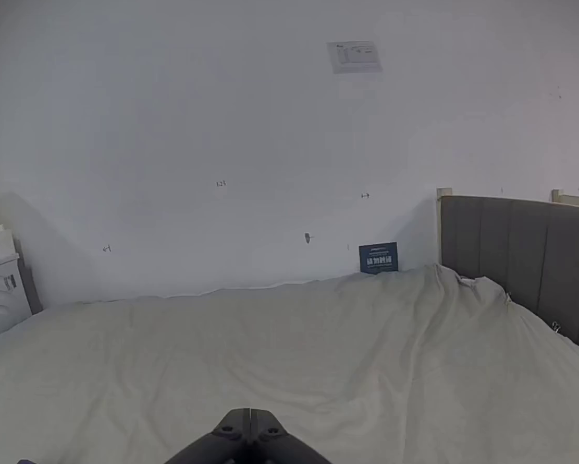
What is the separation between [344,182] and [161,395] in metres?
1.065

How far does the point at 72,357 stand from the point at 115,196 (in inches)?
33.57

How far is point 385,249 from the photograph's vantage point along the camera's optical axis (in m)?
1.295

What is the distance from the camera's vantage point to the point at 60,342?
2.506ft

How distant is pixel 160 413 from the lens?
1.443 ft

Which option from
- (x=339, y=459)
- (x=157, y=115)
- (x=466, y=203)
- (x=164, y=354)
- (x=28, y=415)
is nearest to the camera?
(x=339, y=459)

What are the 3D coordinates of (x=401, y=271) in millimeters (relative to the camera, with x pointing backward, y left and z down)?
(-1207, -478, 155)

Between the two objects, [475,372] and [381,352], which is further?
[381,352]

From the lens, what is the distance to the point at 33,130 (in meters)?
1.223

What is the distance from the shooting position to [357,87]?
1.222 m

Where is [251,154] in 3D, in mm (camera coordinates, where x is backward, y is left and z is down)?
(-1257, 155, -339)

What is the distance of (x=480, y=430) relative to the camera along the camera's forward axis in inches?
12.57

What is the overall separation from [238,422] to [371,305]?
84.4 cm

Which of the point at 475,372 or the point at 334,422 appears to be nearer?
the point at 334,422

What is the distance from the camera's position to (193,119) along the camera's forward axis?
124.0 centimetres

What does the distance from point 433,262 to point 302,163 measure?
74.9cm

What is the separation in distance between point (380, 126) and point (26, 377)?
159.0 cm

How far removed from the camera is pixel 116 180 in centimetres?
126.6

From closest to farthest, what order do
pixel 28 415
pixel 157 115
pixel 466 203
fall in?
pixel 28 415 < pixel 466 203 < pixel 157 115

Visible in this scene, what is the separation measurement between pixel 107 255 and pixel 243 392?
3.843 ft

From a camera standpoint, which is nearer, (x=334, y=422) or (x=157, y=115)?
(x=334, y=422)

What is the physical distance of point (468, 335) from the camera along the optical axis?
0.572 metres

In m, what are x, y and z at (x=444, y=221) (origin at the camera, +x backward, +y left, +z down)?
(-1.136, -0.644, -0.063)
